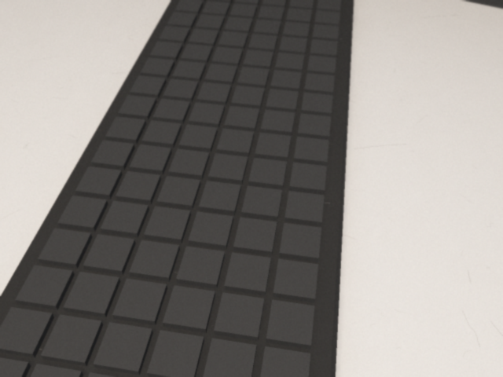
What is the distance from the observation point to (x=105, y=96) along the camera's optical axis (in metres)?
0.307

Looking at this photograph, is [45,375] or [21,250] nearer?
[45,375]

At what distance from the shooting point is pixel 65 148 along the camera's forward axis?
10.79 inches

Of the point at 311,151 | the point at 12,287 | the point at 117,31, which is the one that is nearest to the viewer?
the point at 12,287

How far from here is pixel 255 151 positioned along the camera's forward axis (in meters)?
0.248

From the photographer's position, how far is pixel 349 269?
8.73 inches

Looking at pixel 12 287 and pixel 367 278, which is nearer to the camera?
pixel 12 287

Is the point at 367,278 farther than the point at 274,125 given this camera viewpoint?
No

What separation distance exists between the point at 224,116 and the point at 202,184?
2.00 inches

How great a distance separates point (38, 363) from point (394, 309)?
0.447 feet

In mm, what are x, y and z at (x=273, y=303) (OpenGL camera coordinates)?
(8, -43, -191)

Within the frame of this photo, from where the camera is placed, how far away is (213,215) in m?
0.220

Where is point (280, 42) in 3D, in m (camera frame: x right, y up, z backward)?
(0.018, 0.091, -0.318)

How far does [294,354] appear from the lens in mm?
177

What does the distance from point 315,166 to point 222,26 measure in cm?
14.4

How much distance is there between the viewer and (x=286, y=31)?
1.075ft

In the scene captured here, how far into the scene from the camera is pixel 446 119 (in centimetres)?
29.4

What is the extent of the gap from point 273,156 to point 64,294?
0.112m

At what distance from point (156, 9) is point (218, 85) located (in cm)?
13.3

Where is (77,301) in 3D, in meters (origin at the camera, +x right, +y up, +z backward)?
(-0.065, -0.042, -0.191)

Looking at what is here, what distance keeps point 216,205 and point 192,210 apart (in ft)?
0.037

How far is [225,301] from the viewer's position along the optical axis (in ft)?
0.627

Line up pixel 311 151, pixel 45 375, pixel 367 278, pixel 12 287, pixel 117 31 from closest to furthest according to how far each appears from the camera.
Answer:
pixel 45 375 → pixel 12 287 → pixel 367 278 → pixel 311 151 → pixel 117 31
